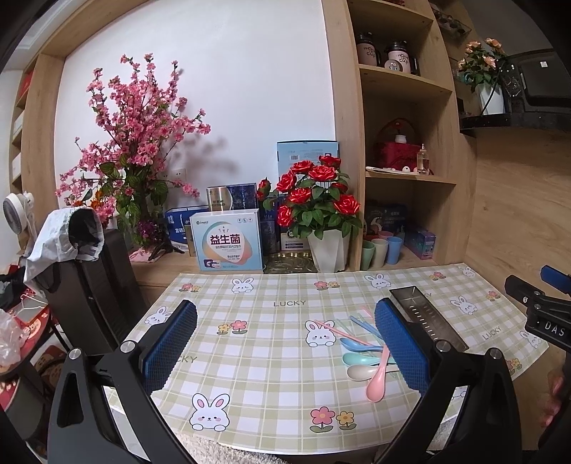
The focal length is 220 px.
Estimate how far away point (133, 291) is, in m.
0.74
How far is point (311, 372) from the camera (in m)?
0.38
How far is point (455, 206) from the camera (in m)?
0.67
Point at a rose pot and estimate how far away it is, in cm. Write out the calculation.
Pixel: (328, 252)
Edges: (311, 253), (347, 249)
Size in pixels = √((347 − 311)² + (253 − 249)²) = 36 px
Real size ≈ 13.3 cm
Depth = focal length × real size / size in pixels = 220 × 13.3 / 36 = 81.3 cm
